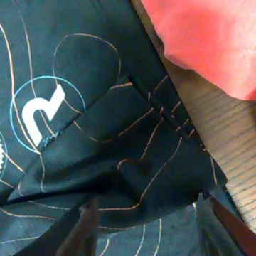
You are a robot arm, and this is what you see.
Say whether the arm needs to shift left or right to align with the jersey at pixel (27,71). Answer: Left.
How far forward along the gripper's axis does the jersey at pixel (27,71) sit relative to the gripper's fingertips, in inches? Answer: About 2.3 in along the axis.
